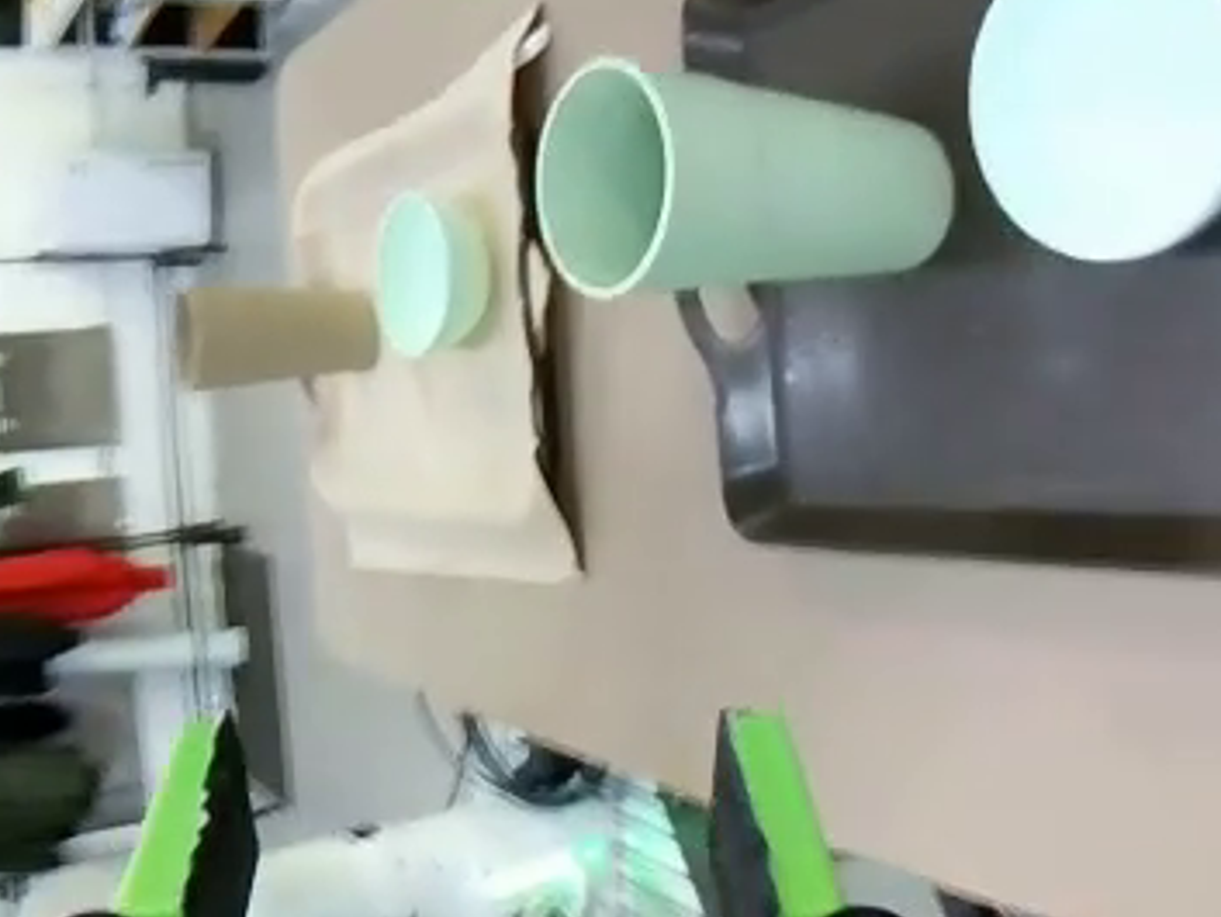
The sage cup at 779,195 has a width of 2.9 inches.
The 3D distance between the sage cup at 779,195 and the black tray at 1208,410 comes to 6.9 inches.
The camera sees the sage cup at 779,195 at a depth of 17.2 inches.
